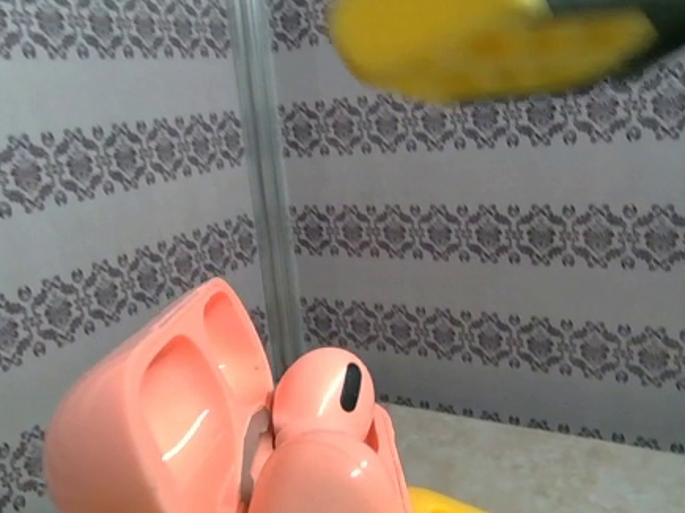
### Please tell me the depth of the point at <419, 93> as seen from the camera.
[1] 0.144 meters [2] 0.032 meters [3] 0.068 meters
1

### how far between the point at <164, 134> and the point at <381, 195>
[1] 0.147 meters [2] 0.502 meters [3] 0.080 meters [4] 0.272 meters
4

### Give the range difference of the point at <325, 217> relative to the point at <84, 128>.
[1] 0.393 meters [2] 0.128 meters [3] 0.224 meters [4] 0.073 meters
3

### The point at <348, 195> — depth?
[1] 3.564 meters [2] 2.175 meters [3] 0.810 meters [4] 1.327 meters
3

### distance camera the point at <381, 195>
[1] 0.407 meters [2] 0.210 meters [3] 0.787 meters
3

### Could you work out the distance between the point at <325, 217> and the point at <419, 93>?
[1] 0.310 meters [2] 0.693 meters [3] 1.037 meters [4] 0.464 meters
2

